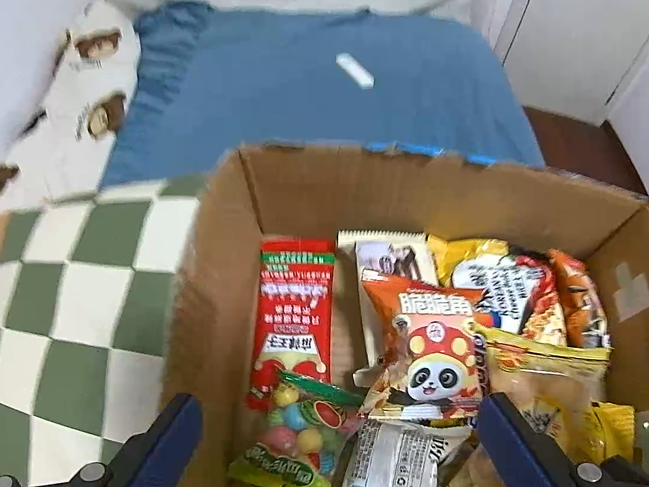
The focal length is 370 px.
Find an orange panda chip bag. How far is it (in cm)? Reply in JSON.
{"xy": [429, 377], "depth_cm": 19.6}
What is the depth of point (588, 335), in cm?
22.9
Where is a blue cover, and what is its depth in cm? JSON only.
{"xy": [221, 79], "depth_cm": 85.7}
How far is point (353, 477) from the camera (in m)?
0.208
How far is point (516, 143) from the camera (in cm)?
81.9
